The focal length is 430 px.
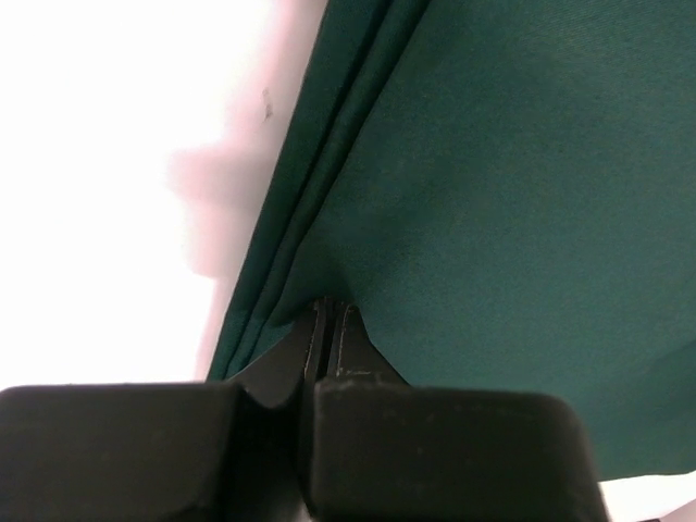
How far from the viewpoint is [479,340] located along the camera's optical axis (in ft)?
0.62

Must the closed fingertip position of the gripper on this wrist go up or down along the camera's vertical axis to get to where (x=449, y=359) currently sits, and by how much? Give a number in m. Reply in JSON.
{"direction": "down", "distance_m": 0.026}

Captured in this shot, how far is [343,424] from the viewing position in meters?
0.03

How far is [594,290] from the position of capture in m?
0.18

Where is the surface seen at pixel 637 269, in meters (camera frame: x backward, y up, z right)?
(-0.180, -0.002, 0.123)

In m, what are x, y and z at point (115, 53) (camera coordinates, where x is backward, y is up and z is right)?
(-0.088, 0.044, -0.048)

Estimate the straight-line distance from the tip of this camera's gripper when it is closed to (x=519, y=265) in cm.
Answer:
7.3

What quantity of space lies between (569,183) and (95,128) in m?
0.14

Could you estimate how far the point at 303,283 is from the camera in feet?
0.44

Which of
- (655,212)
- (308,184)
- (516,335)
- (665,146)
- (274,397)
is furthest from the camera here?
(516,335)

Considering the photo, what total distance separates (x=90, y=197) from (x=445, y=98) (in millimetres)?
93

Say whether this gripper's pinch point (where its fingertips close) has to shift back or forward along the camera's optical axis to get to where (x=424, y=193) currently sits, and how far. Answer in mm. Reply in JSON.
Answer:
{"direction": "back", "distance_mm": 23}

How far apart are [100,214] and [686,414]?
40.0cm

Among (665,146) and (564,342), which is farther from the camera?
(564,342)

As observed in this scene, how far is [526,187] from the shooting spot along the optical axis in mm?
136

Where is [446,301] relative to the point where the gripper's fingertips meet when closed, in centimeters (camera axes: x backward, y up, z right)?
(-1.5, 0.2, 4.4)

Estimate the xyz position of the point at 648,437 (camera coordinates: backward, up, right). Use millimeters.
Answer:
(-332, -136, 237)

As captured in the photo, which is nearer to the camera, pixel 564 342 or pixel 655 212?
pixel 655 212

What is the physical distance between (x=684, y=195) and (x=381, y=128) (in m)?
0.12

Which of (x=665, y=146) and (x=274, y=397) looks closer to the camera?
(x=274, y=397)

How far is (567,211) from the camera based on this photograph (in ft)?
0.49

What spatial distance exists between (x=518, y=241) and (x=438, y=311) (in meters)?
0.04

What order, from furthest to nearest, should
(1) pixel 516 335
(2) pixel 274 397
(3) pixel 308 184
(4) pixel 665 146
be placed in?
(1) pixel 516 335 → (4) pixel 665 146 → (3) pixel 308 184 → (2) pixel 274 397

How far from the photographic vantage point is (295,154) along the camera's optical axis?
0.11 metres

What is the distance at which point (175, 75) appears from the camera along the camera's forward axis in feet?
0.30

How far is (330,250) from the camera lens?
5.11 inches

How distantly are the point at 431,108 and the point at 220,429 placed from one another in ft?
0.32
